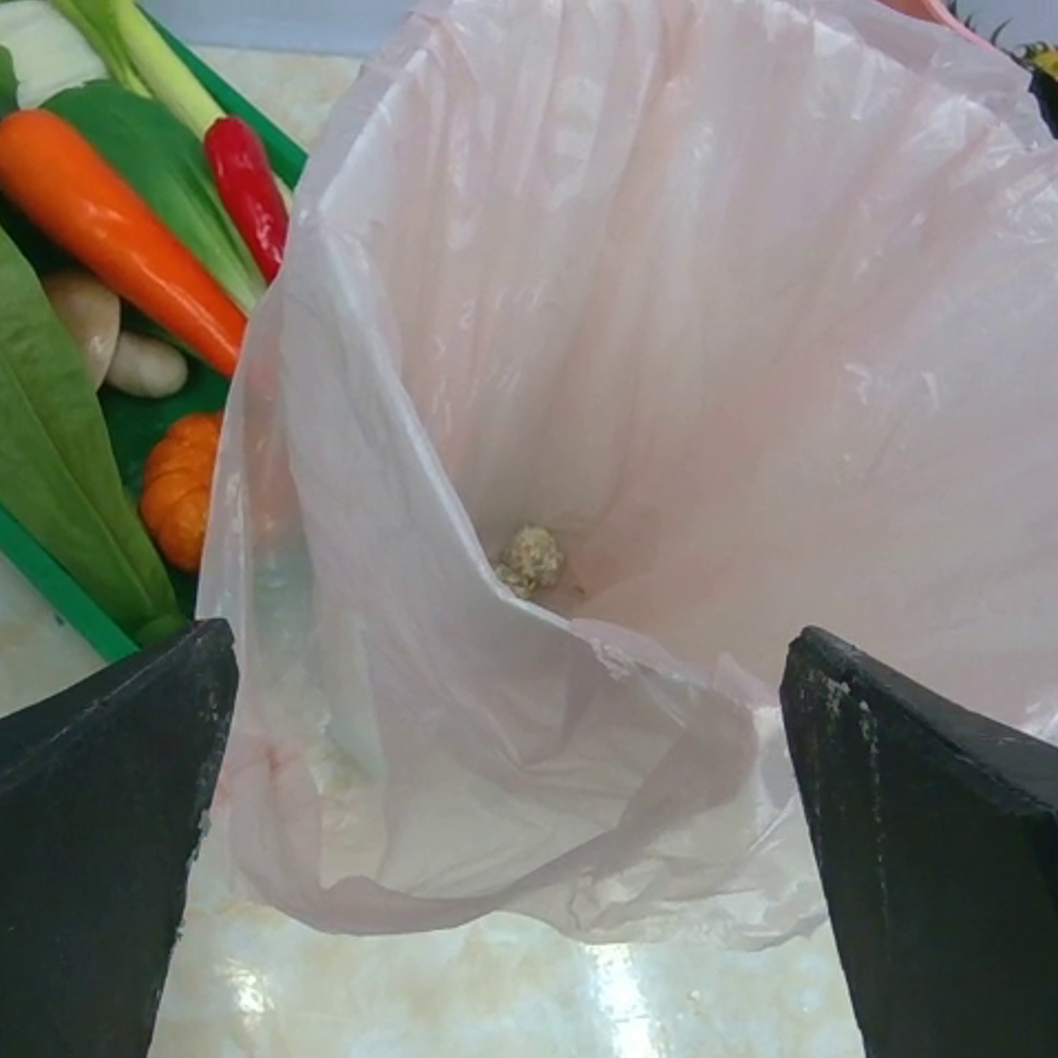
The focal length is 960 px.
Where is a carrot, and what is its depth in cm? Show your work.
Pixel: (58, 180)
Endpoints: (93, 270), (151, 213)
Size in the image = sqrt((151 - 93)^2 + (270 - 213)^2) = 81 px
True size ≈ 3.5 cm
Distance = focal length * true size / size in the image = 960 * 3.5 / 81 = 41.5 cm
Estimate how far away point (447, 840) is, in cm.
22.5
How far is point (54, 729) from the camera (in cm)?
9.8
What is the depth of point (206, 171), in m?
0.459
